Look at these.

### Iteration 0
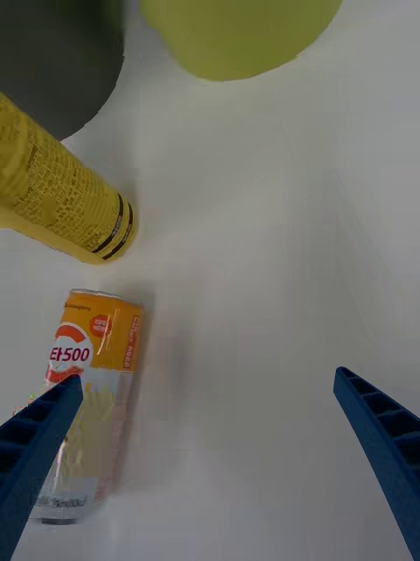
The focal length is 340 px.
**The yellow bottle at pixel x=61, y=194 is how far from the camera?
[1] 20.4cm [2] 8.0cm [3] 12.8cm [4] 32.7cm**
1


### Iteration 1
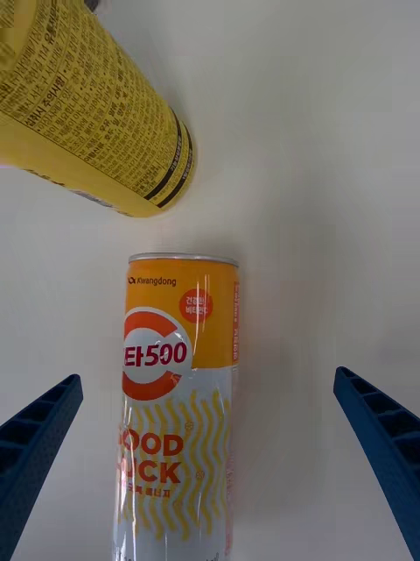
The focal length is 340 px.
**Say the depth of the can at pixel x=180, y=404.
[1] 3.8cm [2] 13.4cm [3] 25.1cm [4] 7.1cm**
2


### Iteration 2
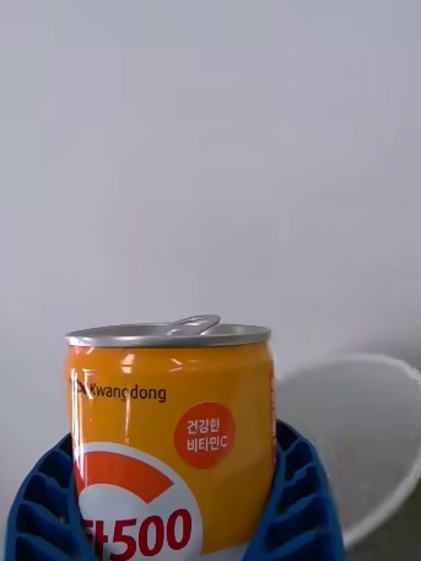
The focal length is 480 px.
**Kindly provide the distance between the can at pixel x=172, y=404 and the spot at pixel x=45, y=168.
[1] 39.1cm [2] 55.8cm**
1

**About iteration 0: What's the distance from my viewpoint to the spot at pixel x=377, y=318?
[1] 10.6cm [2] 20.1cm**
2


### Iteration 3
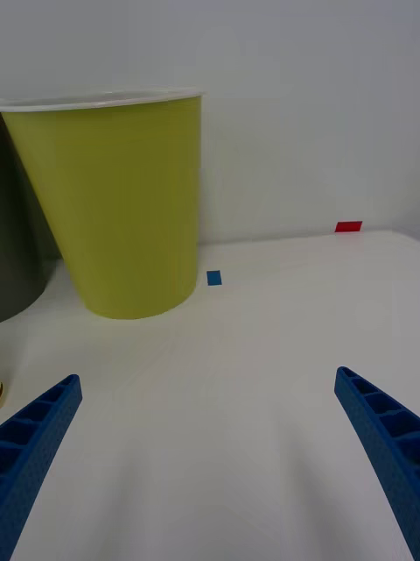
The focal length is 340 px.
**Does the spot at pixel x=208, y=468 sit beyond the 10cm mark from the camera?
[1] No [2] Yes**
2

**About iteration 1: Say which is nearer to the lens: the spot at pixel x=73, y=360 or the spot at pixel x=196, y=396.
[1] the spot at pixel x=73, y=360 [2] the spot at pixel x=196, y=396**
2

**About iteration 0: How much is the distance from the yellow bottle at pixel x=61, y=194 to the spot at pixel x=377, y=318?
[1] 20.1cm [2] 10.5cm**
1

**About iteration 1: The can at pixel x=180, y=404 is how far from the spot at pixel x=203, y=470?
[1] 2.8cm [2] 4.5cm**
1

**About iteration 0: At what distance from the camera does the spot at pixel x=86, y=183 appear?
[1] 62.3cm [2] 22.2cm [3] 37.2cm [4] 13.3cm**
2

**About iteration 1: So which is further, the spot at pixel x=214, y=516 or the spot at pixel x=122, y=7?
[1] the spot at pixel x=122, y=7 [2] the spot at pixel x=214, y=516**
1

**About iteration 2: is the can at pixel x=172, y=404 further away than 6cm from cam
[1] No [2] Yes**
2

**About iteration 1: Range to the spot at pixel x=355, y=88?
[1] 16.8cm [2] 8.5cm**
1

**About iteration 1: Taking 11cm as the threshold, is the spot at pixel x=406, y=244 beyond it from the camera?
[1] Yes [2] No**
1

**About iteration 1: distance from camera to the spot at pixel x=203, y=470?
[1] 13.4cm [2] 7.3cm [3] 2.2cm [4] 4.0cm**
1

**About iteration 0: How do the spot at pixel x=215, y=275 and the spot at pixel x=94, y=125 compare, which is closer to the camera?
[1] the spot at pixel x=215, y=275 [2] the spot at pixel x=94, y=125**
1

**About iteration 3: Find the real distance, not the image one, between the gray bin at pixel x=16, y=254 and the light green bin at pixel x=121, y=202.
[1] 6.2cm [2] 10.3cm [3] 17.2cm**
3

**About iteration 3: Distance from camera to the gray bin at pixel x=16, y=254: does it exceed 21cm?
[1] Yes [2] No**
1

